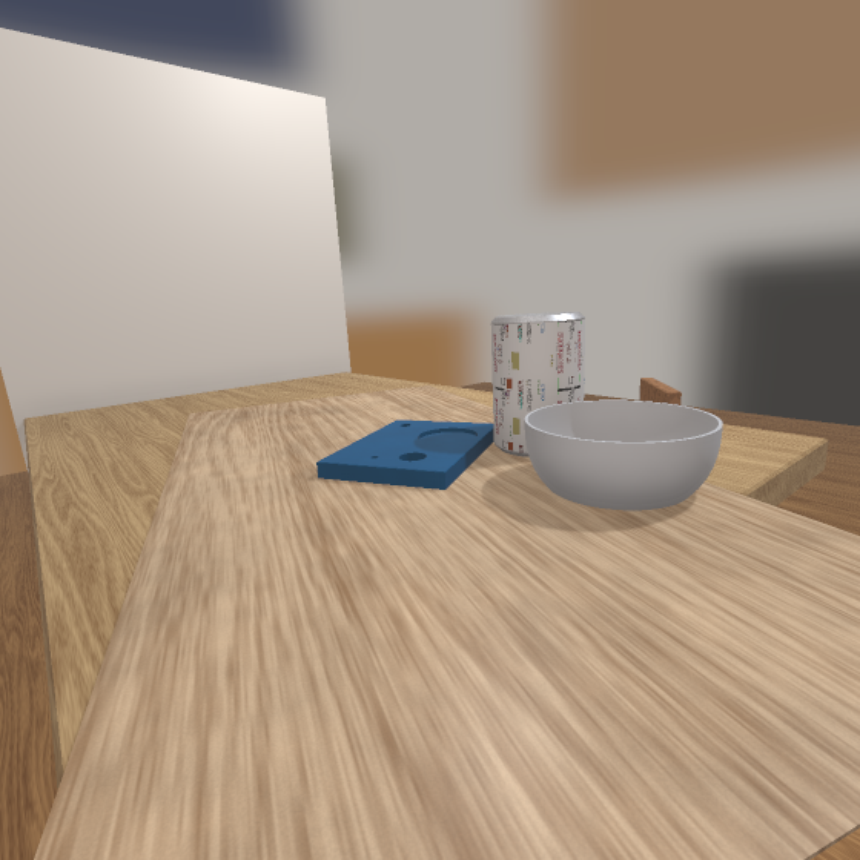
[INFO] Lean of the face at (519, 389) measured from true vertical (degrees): 0
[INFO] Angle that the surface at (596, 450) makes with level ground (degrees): 89
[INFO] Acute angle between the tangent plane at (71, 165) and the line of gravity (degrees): 0
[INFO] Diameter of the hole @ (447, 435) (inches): 2.0
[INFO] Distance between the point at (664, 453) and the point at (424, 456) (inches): 6.8
